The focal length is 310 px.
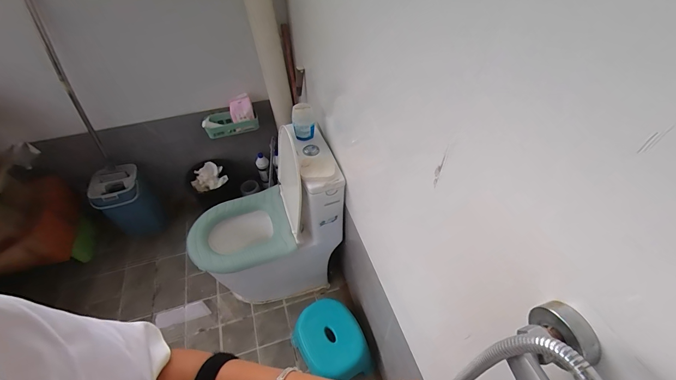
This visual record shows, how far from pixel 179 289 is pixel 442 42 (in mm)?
1610

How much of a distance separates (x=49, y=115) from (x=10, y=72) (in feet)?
0.781

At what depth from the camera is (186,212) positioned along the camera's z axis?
1.770 metres

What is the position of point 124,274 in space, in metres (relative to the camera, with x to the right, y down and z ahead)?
(-1.095, 0.435, 1.591)

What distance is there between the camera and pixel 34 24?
1.011m

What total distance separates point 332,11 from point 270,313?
52.88 inches

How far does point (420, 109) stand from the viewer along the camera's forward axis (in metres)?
1.074

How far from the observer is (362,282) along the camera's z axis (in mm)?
1259

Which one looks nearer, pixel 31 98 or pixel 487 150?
pixel 487 150

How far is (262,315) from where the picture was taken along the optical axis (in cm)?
145.1

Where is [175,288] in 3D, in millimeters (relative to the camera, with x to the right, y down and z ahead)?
(-802, 489, 1534)

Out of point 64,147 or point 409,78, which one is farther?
point 64,147

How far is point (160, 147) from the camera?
5.228 ft

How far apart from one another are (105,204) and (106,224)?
241mm

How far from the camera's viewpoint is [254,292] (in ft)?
4.871

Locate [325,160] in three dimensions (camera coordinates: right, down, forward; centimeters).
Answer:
(-4.3, -10.0, 104.7)

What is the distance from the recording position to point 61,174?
1.468 m

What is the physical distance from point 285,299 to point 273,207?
1.441 ft

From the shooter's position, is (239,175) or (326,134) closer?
(326,134)

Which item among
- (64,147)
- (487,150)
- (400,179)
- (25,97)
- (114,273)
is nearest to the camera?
(487,150)

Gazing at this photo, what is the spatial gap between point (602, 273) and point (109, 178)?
74.50 inches

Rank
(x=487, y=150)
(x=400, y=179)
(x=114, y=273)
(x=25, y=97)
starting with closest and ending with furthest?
1. (x=487, y=150)
2. (x=400, y=179)
3. (x=25, y=97)
4. (x=114, y=273)

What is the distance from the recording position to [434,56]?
43.28 inches
